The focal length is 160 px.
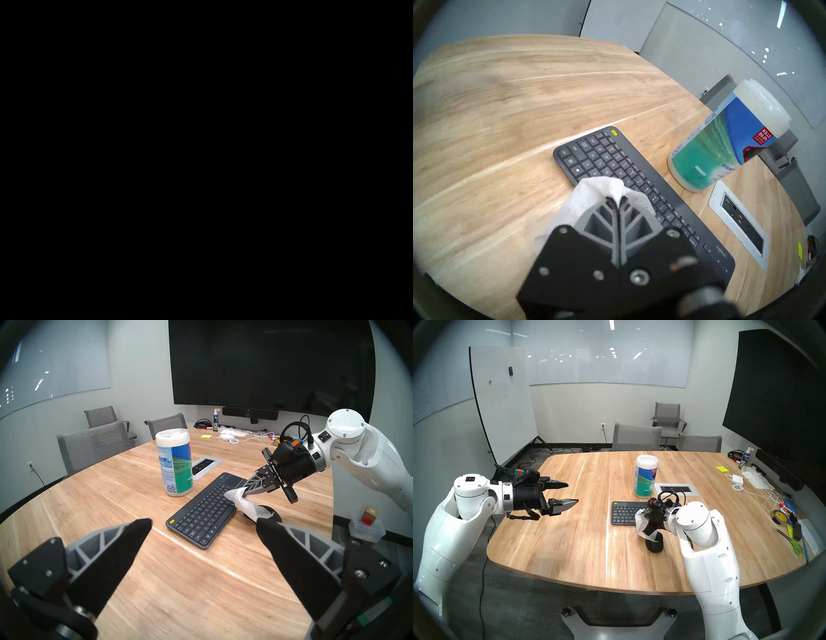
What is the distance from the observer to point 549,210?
0.630 ft

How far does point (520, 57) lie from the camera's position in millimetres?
368

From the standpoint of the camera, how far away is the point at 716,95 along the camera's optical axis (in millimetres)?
892

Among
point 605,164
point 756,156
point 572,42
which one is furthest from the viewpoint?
point 756,156

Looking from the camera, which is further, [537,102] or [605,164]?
[537,102]

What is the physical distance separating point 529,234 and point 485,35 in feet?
6.12

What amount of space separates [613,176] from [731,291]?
29.8cm

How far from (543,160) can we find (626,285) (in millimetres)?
222

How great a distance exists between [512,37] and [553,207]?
57.3cm

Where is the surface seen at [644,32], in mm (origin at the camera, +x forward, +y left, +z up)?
(2157, -420, 1870)

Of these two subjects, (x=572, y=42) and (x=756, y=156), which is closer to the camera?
(x=572, y=42)

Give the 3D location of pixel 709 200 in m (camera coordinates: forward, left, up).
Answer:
(0.327, -0.203, -0.098)

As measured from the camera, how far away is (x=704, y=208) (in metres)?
0.31

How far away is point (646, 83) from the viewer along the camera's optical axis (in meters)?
0.58

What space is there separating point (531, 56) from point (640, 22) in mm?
2286

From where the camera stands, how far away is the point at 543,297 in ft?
0.12

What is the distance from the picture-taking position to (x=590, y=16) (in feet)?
4.73

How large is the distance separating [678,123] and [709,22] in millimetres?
2332

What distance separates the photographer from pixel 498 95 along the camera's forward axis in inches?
10.45

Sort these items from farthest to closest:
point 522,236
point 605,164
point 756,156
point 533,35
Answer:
point 756,156, point 533,35, point 605,164, point 522,236

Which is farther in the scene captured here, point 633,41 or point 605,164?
point 633,41

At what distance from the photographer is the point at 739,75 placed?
1.78m

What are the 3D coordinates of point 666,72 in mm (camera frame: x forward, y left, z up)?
(2394, -791, 1338)
